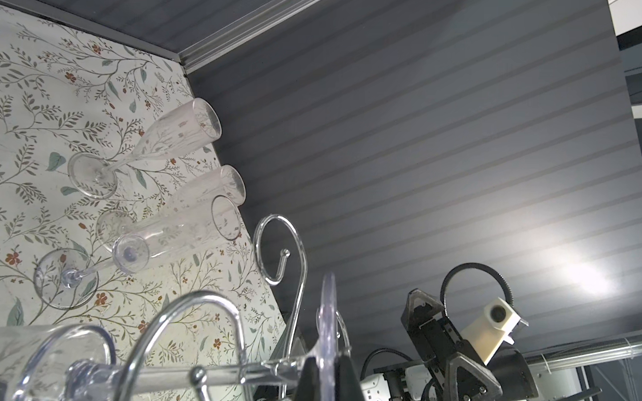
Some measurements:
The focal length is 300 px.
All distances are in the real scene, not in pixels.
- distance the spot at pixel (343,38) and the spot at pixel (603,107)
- 60.2 cm.
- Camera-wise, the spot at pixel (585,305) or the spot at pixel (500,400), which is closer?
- The spot at pixel (500,400).
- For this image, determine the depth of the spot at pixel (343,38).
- 73.4 cm.
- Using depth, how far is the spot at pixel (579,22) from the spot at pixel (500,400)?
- 72.1 cm.
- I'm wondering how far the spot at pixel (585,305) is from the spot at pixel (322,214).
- 69.8 cm.
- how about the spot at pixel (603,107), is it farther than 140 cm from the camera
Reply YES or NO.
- NO.
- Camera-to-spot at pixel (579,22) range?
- 62.9 cm.
